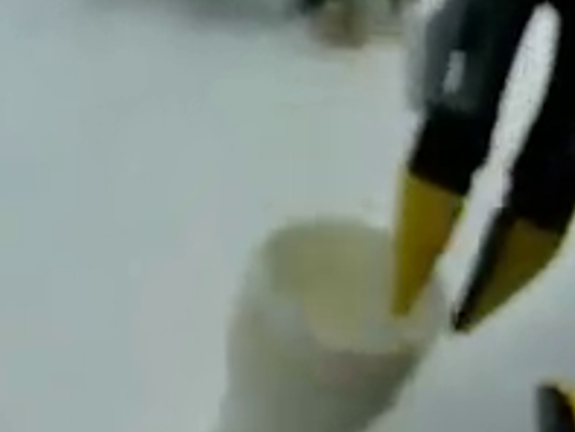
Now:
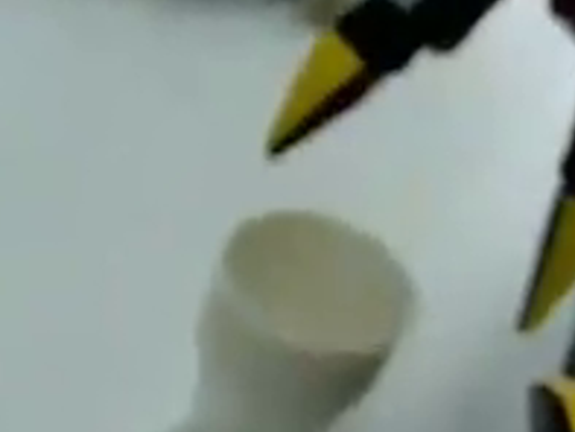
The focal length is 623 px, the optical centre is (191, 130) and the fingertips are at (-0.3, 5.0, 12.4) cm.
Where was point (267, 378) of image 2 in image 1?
[290, 391]
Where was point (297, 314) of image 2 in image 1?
[331, 315]
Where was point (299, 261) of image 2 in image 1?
[333, 262]
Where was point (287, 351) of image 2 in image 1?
[320, 355]
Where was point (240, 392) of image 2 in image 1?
[265, 405]
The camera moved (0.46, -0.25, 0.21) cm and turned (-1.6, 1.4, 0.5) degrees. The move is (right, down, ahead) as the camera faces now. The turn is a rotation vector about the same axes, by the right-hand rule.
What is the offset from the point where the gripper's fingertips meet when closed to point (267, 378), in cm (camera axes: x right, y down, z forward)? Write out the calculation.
In image 1: (290, 391)
Lens distortion: too large to triangulate
Depth by eye: about 19.5 cm
Right of the camera: about 2.5 cm
Down from the camera: about 8.2 cm
From the fingertips = (right, down, depth) - fingertips = (2.5, 8.2, 19.5) - (-0.3, 5.0, 12.4) = (2.8, 3.2, 7.1) cm
Between the fingers? no
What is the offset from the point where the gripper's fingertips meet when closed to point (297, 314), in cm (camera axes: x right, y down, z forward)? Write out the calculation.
In image 1: (331, 315)
Lens distortion: too large to triangulate
Depth by eye: about 22.6 cm
Right of the camera: about 4.0 cm
Down from the camera: about 7.0 cm
From the fingertips = (right, down, depth) - fingertips = (4.0, 7.0, 22.6) - (-0.3, 5.0, 12.4) = (4.3, 2.0, 10.2) cm
Between the fingers? no
